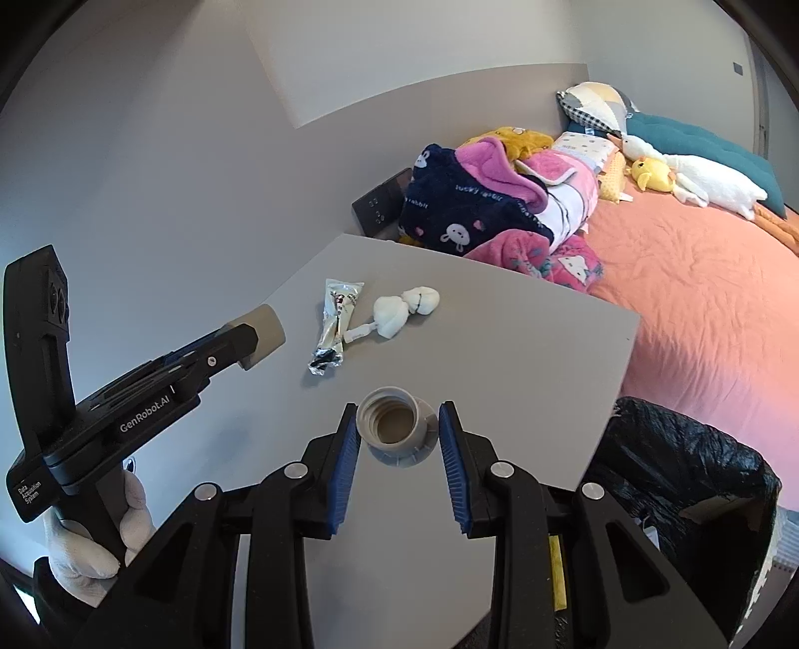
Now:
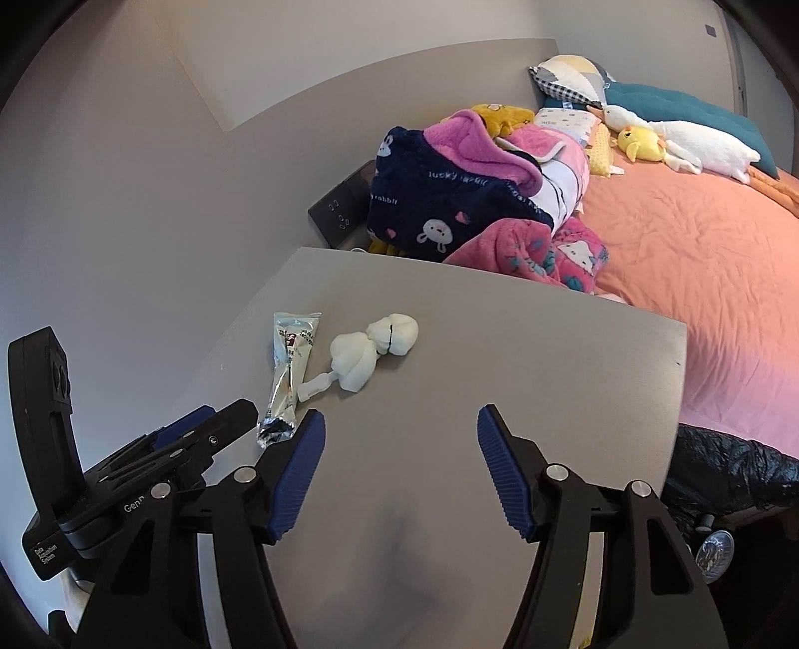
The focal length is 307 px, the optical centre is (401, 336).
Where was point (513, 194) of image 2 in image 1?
[521, 210]
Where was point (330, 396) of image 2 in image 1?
[369, 341]
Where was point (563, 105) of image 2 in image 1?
[585, 131]
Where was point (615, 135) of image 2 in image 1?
[630, 164]
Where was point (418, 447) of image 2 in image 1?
[433, 375]
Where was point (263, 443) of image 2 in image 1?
[316, 369]
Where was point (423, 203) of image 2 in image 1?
[449, 210]
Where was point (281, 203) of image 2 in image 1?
[331, 195]
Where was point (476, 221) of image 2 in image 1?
[490, 229]
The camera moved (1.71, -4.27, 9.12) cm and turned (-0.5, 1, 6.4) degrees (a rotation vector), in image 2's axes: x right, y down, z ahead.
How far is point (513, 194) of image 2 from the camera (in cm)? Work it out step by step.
Match in image 1: (521, 210)
Lens distortion: too large to triangulate
Estimated depth ≈ 34.4 cm
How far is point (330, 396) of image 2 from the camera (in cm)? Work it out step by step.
Match in image 1: (369, 341)
Lens distortion: small
Corrected for the turn = (369, 341) rotated by (0.5, -1, -6.4) degrees = (364, 342)
Disparity in y = 342 - 396 = -54 px
Pixels from centre = 342 - 336 = 6 px
Depth = (focal length × move down - pixels from centre × move ahead) / disparity = (307 × (-4.27) - 6 × 9.12) / (-54) = (-1310.89 - 54.72) / (-54) = -1365.61 / (-54) = 25.3 cm
